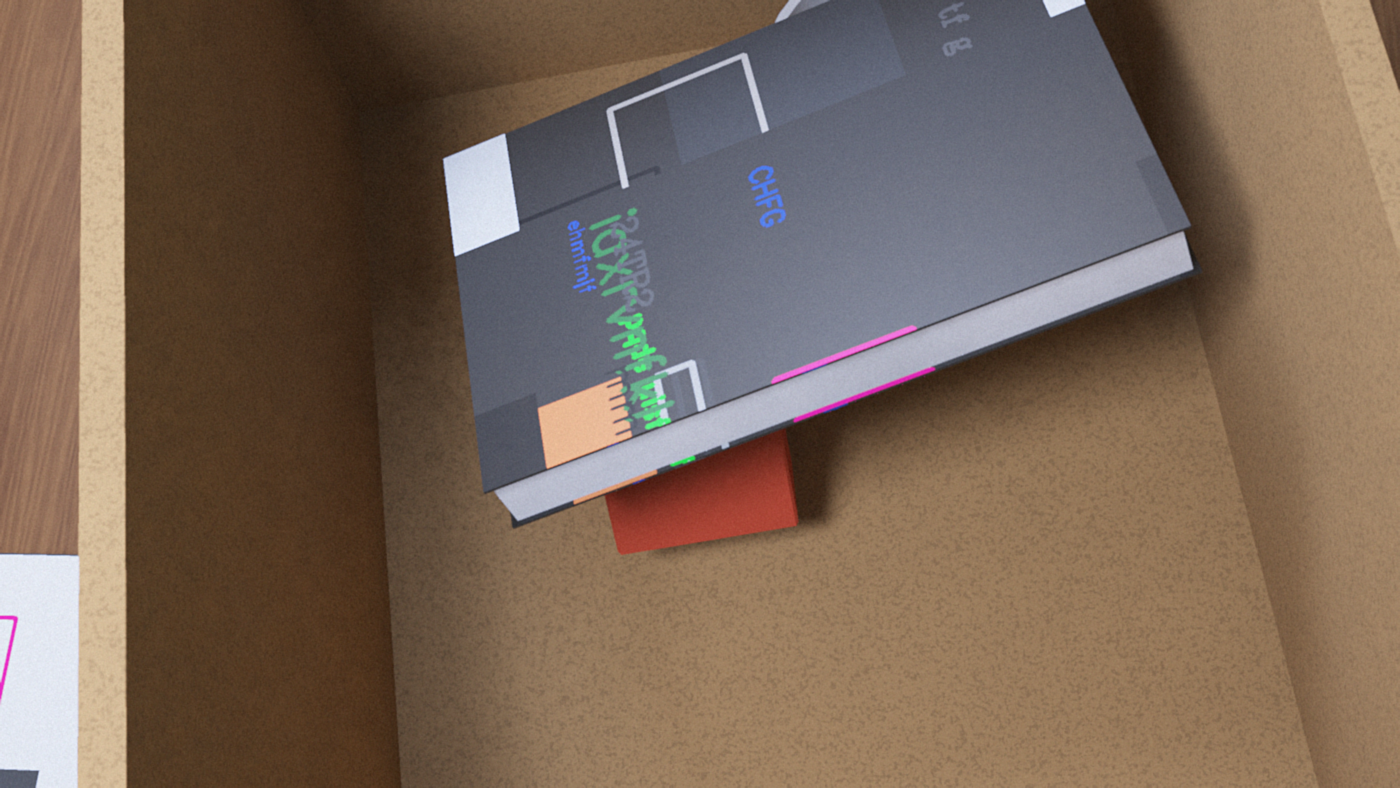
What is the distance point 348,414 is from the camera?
0.626m

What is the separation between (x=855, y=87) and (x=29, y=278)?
33.2 cm

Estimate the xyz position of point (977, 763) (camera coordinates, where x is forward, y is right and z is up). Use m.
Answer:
(0.591, 0.085, -0.113)

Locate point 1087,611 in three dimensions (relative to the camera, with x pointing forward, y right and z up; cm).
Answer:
(60.5, 12.2, -6.8)

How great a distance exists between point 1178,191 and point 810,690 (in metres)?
0.203

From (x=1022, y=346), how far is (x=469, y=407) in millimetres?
189

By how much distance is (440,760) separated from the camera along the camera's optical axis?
61.4 centimetres

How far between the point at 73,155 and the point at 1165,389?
1.354ft

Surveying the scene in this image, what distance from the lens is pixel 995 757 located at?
1.939 ft

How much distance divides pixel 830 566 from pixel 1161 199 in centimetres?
18.1

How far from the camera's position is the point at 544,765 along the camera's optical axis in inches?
23.97

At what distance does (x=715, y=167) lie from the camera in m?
0.564

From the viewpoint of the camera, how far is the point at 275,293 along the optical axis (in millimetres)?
567

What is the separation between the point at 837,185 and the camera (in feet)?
1.778

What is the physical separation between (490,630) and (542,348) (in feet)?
0.409

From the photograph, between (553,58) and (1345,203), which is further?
(553,58)

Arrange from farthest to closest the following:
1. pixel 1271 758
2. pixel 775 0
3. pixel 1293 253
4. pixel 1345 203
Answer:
pixel 775 0 > pixel 1271 758 > pixel 1293 253 > pixel 1345 203

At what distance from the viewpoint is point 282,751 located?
0.500 metres

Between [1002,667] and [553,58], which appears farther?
[553,58]

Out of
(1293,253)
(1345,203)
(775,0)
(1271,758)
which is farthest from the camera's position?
(775,0)

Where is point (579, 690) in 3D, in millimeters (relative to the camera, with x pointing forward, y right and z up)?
(617, -39, -95)

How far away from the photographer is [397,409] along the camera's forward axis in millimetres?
666
